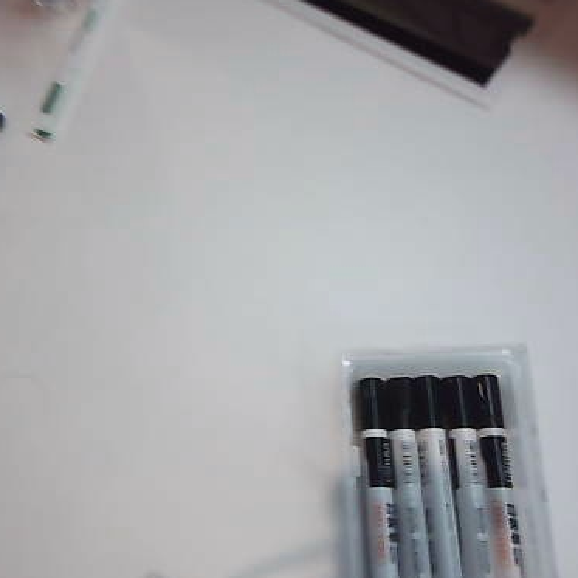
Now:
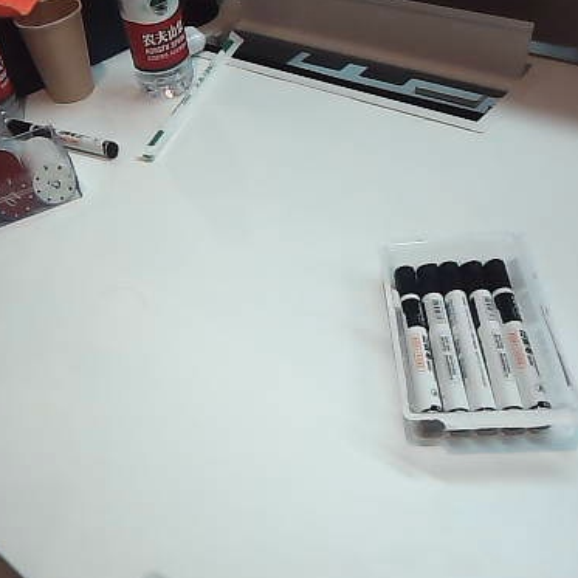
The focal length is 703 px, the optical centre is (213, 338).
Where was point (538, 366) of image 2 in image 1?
[524, 564]
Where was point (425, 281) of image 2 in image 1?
[395, 406]
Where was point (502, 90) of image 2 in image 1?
[527, 17]
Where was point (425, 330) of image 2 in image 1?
[391, 493]
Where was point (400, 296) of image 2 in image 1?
[363, 430]
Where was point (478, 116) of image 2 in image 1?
[485, 76]
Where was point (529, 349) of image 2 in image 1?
[516, 536]
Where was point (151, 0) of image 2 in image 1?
out of view
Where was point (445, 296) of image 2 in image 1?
[418, 435]
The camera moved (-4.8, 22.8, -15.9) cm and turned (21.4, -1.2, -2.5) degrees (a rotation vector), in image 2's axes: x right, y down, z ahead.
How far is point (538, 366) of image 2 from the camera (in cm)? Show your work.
Same point in image 1: (524, 564)
Lens distortion: small
Corrected for the turn = (524, 564) rotated by (-21.4, 1.2, 2.5) degrees = (599, 936)
Disparity in y = 936 − 366 = 570 px
Pixels from centre = 936 − 338 = 598 px
Depth = (focal length × move down − pixels from centre × move ahead) ÷ disparity = (703 × 22.8 − 598 × (-15.9)) ÷ 570 = (16028.4 − (-9508.2)) ÷ 570 = 25536.6 ÷ 570 = 44.8 cm
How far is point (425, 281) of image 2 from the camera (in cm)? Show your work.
Same point in image 1: (395, 406)
Lens distortion: small
Corrected for the turn = (395, 406) rotated by (-21.4, 1.2, 2.5) degrees = (424, 706)
Disparity in y = 706 − 281 = 425 px
Pixels from centre = 706 − 338 = 368 px
Depth = (focal length × move down − pixels from centre × move ahead) ÷ disparity = (703 × 22.8 − 368 × (-15.9)) ÷ 425 = (16028.4 − (-5851.2)) ÷ 425 = 21879.6 ÷ 425 = 51.5 cm
